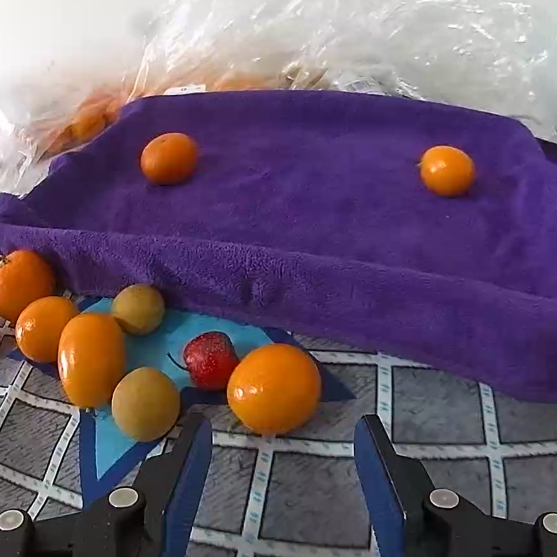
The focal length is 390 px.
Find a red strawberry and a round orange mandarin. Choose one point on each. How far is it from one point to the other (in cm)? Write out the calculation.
Red strawberry: at (210, 361), depth: about 14.2 cm
Round orange mandarin: at (274, 380), depth: about 12.8 cm
Gap in the image plane: about 2.4 cm
Depth gap = 14.2 - 12.8 = 1.4 cm
Straight-line distance = sqrt(gap in the image plane^2 + depth gap^2) = sqrt(2.4^2 + 1.4^2) = 2.8 cm
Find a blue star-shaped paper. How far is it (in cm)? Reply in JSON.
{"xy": [109, 451], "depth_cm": 13.8}
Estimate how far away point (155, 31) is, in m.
0.320
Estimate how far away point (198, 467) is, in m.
0.092
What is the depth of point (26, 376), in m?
0.164
